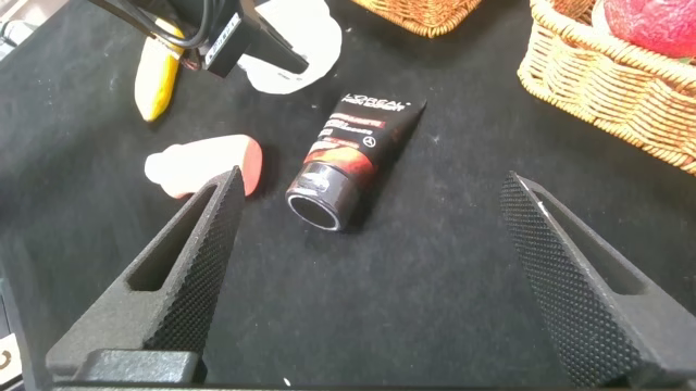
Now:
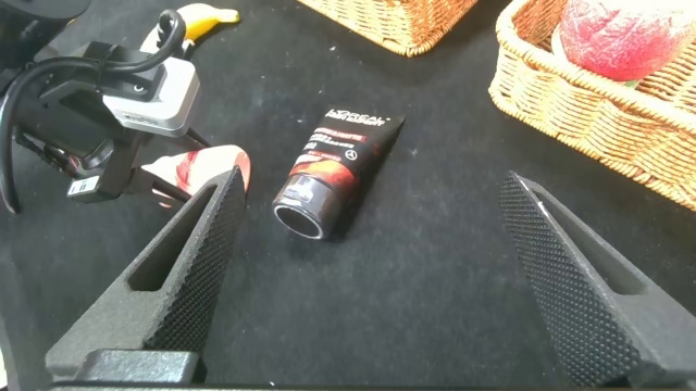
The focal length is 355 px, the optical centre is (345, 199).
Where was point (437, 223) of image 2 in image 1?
[461, 214]
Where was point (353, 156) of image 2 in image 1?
[372, 143]
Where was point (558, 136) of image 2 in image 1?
[595, 121]
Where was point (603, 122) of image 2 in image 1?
[650, 104]
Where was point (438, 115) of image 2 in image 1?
[462, 99]
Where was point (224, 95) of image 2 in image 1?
[235, 79]
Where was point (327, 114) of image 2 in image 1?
[344, 99]
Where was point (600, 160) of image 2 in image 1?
[643, 147]
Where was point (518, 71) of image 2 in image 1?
[553, 49]
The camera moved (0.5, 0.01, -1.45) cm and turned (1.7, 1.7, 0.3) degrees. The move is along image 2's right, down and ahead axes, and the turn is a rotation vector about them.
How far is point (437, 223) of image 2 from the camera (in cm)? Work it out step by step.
Same point in image 1: (461, 214)
Lens distortion: small
Corrected for the turn = (461, 214) rotated by (-1.7, -1.7, -0.3) degrees = (450, 224)
Disparity in x = 450 - 437 = 13 px
Pixels from centre = 450 - 345 = 105 px
Depth = (focal length × move right - pixels from centre × move ahead) / disparity = (355 × 0.5 - 105 × (-1.45)) / 13 = (177.5 - (-152.25)) / 13 = 329.75 / 13 = 25.4 cm
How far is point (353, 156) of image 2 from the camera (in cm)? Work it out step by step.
Same point in image 1: (372, 143)
Lens distortion: small
Corrected for the turn = (372, 143) rotated by (-1.7, -1.7, -0.3) degrees = (361, 154)
Disparity in x = 361 - 353 = 8 px, too small to triangulate
Depth ≈ 27.3 cm
